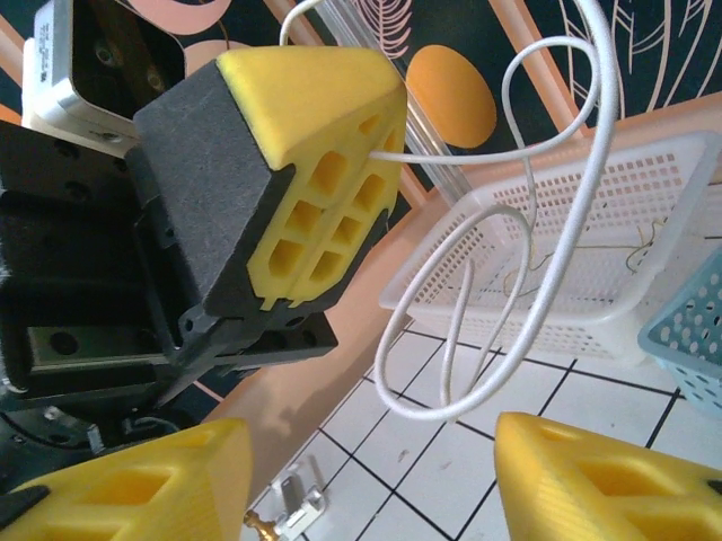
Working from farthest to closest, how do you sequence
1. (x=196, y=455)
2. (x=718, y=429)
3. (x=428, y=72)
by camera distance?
1. (x=428, y=72)
2. (x=718, y=429)
3. (x=196, y=455)

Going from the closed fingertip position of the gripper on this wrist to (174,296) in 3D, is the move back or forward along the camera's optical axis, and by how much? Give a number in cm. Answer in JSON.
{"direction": "forward", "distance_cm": 2.2}

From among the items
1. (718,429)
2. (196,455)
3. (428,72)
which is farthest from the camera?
(428,72)

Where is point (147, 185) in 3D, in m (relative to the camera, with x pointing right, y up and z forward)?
(-0.057, 0.024, 0.117)

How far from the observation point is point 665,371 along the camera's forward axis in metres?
0.384

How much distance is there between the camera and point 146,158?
111 mm

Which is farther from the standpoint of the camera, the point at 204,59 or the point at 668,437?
the point at 204,59

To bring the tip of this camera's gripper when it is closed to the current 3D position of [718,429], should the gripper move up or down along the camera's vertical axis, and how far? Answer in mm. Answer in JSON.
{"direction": "down", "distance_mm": 79}

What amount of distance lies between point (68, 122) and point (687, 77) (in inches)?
22.46

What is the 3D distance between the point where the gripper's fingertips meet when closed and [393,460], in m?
0.454

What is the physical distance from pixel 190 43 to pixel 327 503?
2.114ft

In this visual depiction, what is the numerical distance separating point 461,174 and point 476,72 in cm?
20.8

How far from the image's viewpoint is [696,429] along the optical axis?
333 millimetres

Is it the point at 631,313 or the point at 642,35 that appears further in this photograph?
the point at 642,35

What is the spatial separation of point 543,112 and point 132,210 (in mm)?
621

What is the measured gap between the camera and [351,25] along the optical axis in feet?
2.356

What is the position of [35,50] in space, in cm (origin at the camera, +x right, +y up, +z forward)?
(-10.2, 7.1, 13.9)

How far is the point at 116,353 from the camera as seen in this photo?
106 mm

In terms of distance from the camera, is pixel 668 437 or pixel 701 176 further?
pixel 701 176

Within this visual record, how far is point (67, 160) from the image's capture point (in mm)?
115

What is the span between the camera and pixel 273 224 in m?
0.097

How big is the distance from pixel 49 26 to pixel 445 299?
57.3 cm

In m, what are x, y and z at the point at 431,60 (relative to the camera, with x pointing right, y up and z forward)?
(0.109, 0.331, 0.683)

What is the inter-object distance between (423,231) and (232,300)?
74.1 cm

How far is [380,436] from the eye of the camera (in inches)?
21.81

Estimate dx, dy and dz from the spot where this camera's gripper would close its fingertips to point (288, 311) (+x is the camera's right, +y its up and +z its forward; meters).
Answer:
(-0.022, 0.024, 0.030)

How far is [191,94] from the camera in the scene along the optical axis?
4.07 inches
